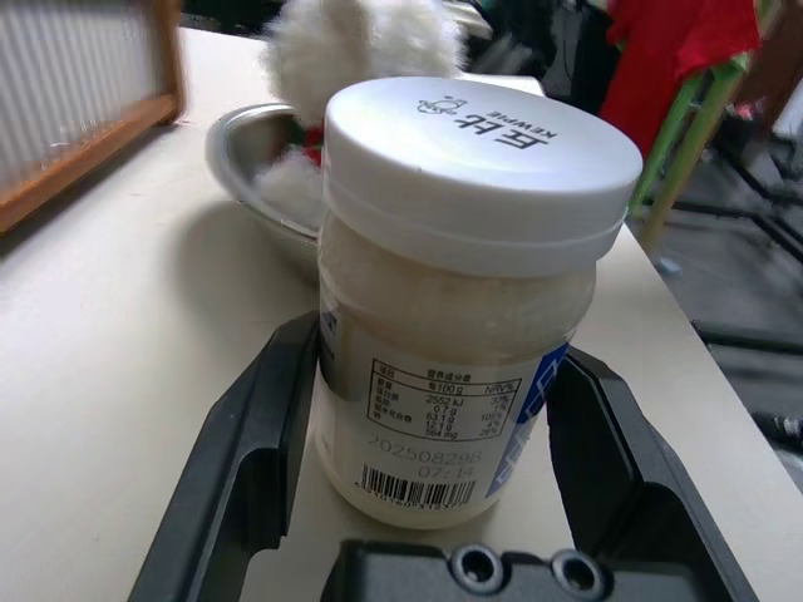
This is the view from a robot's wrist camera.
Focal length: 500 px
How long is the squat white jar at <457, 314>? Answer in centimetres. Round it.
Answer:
10 cm.
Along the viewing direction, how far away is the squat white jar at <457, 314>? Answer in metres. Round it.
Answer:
0.08 m.
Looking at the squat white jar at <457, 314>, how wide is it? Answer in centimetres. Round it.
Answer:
5 cm.
